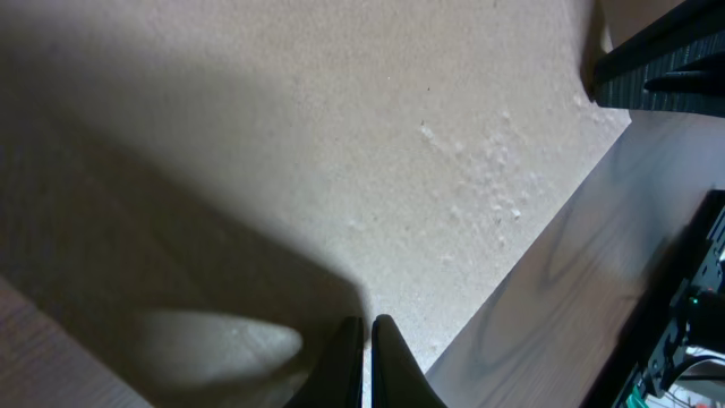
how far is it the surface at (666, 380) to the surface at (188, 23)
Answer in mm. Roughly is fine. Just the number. 535
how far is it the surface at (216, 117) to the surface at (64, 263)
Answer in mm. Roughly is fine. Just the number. 39
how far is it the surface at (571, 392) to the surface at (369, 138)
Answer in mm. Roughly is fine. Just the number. 380
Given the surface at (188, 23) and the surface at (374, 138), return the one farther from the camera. surface at (374, 138)
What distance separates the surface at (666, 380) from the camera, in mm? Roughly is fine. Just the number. 395
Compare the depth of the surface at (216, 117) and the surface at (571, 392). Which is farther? surface at (571, 392)
